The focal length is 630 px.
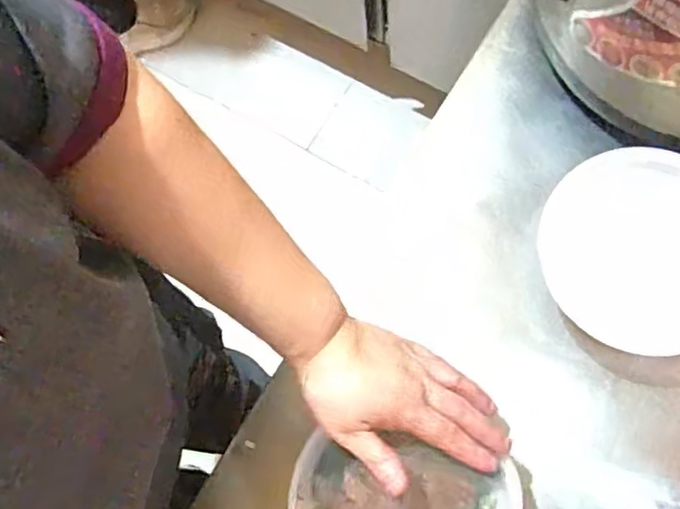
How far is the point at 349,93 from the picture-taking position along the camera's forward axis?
1.408 m

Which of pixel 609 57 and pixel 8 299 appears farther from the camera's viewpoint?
pixel 609 57

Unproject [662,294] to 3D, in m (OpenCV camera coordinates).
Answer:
(0.245, 0.030, 0.468)

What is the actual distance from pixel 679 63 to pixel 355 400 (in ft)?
1.042

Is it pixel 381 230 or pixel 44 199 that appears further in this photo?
pixel 381 230

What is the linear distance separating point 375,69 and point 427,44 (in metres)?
0.265

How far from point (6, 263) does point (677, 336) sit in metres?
0.434

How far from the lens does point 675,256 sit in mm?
474

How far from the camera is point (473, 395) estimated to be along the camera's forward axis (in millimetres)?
452

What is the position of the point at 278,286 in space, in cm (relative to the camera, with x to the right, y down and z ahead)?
(-3.9, 2.1, 40.5)

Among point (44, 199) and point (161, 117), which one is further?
point (161, 117)

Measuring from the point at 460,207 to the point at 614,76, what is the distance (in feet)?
2.422

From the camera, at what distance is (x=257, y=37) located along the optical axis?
144.4 cm

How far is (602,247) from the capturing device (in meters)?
0.487

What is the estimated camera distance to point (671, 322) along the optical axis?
46.0cm

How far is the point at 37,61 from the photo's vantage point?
0.292 metres

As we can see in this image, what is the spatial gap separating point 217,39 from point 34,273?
50.77 inches

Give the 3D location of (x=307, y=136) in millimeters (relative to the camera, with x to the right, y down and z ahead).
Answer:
(-69, -256, 1404)

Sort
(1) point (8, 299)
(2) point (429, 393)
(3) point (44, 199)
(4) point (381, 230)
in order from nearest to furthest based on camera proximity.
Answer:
1. (1) point (8, 299)
2. (3) point (44, 199)
3. (2) point (429, 393)
4. (4) point (381, 230)

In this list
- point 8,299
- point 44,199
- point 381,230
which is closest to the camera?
point 8,299

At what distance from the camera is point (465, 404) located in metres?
0.442

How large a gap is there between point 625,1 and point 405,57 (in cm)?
79.9

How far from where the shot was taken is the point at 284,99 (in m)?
1.419
